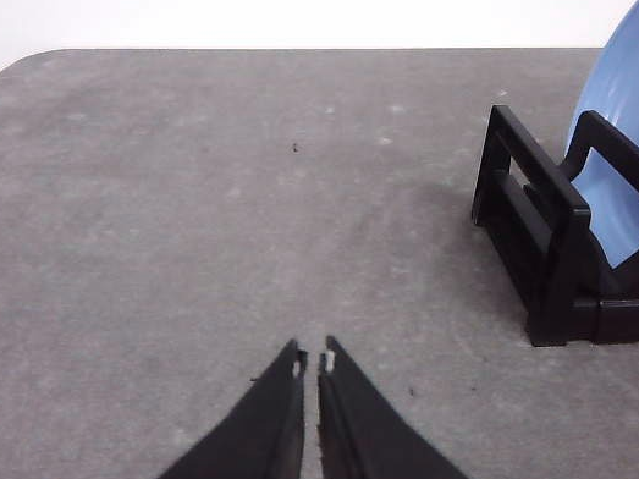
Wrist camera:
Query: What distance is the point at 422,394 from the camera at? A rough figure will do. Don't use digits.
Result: Twenty-six centimetres.
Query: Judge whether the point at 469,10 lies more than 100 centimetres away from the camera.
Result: No.
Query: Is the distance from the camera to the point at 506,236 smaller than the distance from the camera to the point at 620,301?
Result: No.
